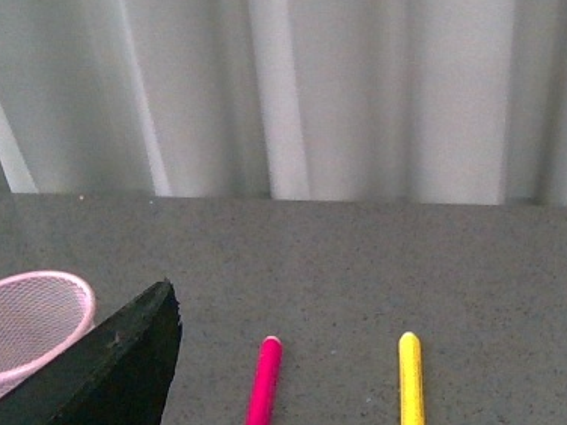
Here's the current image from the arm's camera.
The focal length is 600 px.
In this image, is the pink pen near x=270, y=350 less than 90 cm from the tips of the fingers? yep
